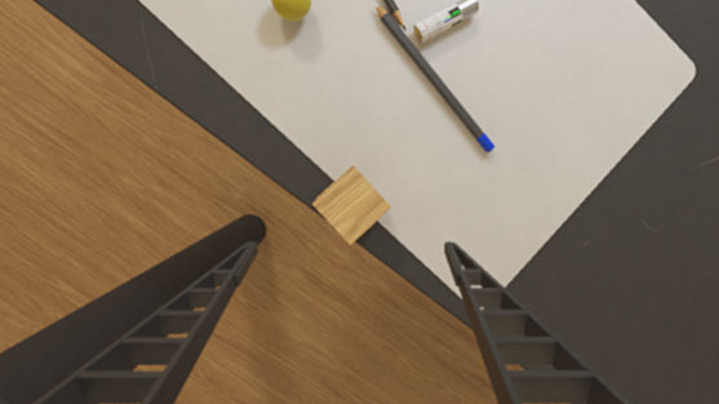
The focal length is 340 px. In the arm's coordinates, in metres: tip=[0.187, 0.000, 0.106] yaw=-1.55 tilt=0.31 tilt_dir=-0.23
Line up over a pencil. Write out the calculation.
Pencil: at (435, 79)
Spot straight below the gripper: (349, 216)
Error right in the image ≈ 0.067 m
Error up in the image ≈ 0.099 m
Image right, in the arm's axes = (cos(yaw), sin(yaw)) = (cos(-1.55), sin(-1.55)) = (0.021, -1.000)
Image up, in the arm's axes = (-sin(yaw), cos(yaw)) = (1.000, 0.021)
Move = error right * image right + error up * image up = 0.067 * (0.021, -1.000) + 0.099 * (1.000, 0.021) = (0.100, -0.065) m
Goal = tip + move = (0.187, 0.000) + (0.100, -0.065) = (0.287, -0.065) m
Distance to move = sqrt(0.100^2 + (-0.065)^2) = 0.119 m
Lined up to begin with (within 0.02 m)? 0.119 >= 0.02, so no
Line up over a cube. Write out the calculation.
Cube: at (351, 204)
Spot straight below the gripper: (349, 216)
Error right in the image ≈ 0.001 m
Error up in the image ≈ 0.008 m
Image right, in the arm's axes = (cos(yaw), sin(yaw)) = (cos(-1.55), sin(-1.55)) = (0.021, -1.000)
Image up, in the arm's axes = (-sin(yaw), cos(yaw)) = (1.000, 0.021)
Move = error right * image right + error up * image up = 0.001 * (0.021, -1.000) + 0.008 * (1.000, 0.021) = (0.008, -0.001) m
Goal = tip + move = (0.187, 0.000) + (0.008, -0.001) = (0.195, -0.001) m
Distance to move = sqrt(0.008^2 + (-0.001)^2) = 0.008 m
Lined up to begin with (within 0.02 m)? 0.008 < 0.02, so yes
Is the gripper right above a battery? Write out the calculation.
Battery: at (445, 18)
Spot straight below the gripper: (349, 216)
Error right in the image ≈ 0.073 m
Error up in the image ≈ 0.143 m
Image right, in the arm's axes = (cos(yaw), sin(yaw)) = (cos(-1.55), sin(-1.55)) = (0.021, -1.000)
Image up, in the arm's axes = (-sin(yaw), cos(yaw)) = (1.000, 0.021)
Move = error right * image right + error up * image up = 0.073 * (0.021, -1.000) + 0.143 * (1.000, 0.021) = (0.145, -0.070) m
Goal = tip + move = (0.187, 0.000) + (0.145, -0.070) = (0.332, -0.070) m
Distance to move = sqrt(0.145^2 + (-0.070)^2) = 0.161 m
Lined up (within 0.02 m)? 0.161 >= 0.02, so no
